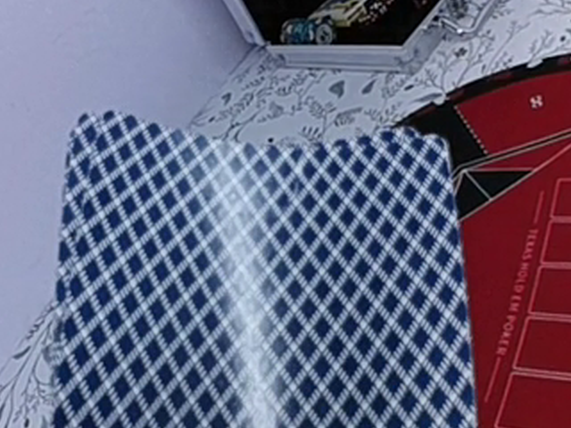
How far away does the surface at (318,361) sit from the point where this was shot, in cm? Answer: 8.3 cm
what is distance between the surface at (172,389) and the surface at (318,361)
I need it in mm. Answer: 20 mm
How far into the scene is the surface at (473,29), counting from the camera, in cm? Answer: 57.3 cm
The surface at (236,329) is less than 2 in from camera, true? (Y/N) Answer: N
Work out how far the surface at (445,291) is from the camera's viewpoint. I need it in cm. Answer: 8.6 cm
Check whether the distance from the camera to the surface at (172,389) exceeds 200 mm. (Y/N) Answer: N
